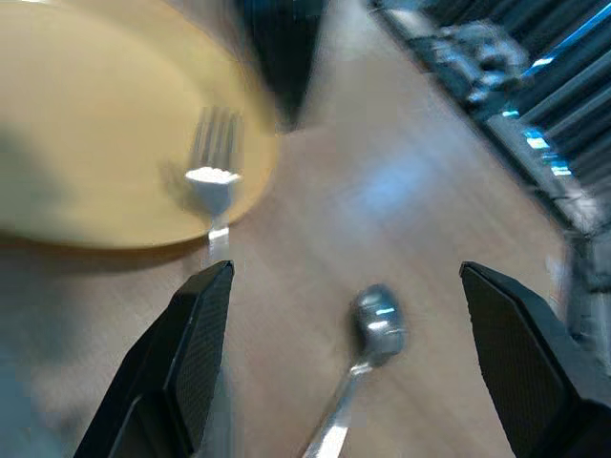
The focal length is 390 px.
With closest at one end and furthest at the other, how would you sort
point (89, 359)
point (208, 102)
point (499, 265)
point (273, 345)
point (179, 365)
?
point (179, 365) → point (89, 359) → point (273, 345) → point (208, 102) → point (499, 265)

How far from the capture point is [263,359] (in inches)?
7.03

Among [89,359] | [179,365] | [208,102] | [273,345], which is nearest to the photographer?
[179,365]

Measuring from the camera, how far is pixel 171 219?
0.587 feet

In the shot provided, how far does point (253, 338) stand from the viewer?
0.182 m

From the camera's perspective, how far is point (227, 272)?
0.104 meters

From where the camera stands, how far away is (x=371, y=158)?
34.9 centimetres

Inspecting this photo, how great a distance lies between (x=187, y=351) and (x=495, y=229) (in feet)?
1.375

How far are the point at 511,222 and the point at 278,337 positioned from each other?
0.375 m

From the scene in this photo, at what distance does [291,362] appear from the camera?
0.186m

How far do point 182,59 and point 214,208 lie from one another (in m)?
0.118

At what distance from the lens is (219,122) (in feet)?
0.777

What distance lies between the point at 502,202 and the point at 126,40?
438mm

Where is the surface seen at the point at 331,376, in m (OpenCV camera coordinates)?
(0.013, 0.078, 0.197)

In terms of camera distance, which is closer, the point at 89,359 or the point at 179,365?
the point at 179,365

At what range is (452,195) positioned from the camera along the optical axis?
40.5 cm

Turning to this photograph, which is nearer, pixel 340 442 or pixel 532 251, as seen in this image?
pixel 340 442

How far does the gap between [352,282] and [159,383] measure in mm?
188

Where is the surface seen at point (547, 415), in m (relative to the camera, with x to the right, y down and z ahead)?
(0.042, 0.034, 0.067)

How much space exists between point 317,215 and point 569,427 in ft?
0.666

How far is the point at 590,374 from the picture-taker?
6.5cm

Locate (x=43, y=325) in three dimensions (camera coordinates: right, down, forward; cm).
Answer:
(-9.6, 3.7, 14.0)

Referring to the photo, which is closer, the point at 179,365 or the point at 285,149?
the point at 179,365
